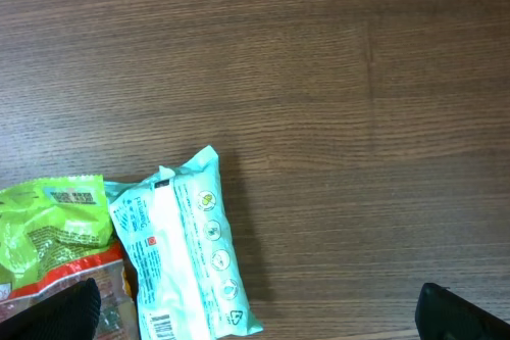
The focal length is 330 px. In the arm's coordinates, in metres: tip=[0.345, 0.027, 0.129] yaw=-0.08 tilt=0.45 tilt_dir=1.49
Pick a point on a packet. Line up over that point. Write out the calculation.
Packet: at (171, 224)
Where the gripper would land: (258, 231)
Gap right in the image ≈ -0.054 m
Gap up in the image ≈ 0.008 m
Image right, in the arm's axes = (cos(yaw), sin(yaw)) = (cos(-0.08), sin(-0.08)) = (0.997, -0.080)
Image up, in the arm's axes = (-sin(yaw), cos(yaw)) = (0.080, 0.997)
Move = gap right * image right + gap up * image up = -0.054 * (0.997, -0.080) + 0.008 * (0.080, 0.997) = (-0.053, 0.012) m
New position = tip + move = (0.345, 0.027) + (-0.053, 0.012) = (0.292, 0.039) m
Distance to move = sqrt((-0.053)^2 + 0.012^2) = 0.054 m
Lined up before the move (within 0.02 m)? 0.054 >= 0.02, so no
